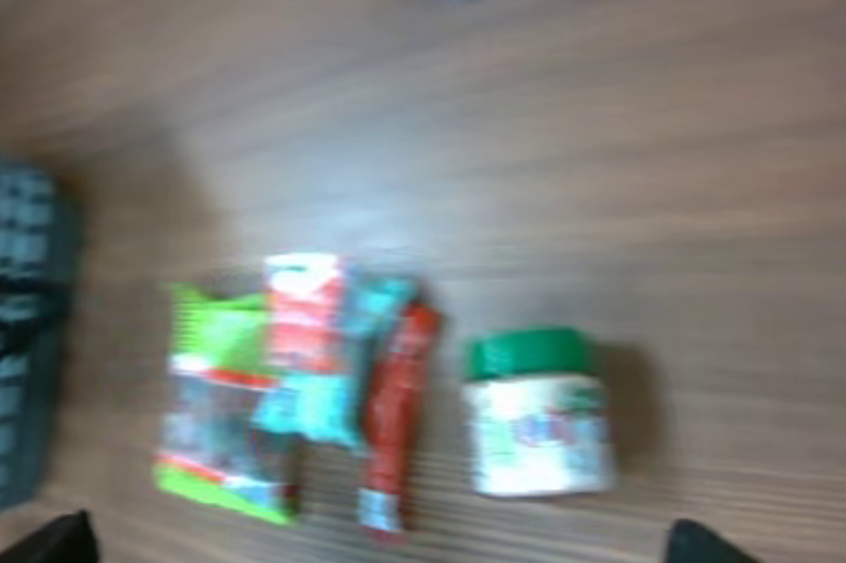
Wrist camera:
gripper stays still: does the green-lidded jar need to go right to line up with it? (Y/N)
N
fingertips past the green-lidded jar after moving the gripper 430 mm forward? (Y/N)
Y
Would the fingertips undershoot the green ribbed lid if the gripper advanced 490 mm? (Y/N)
N
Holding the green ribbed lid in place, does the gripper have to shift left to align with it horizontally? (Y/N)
N
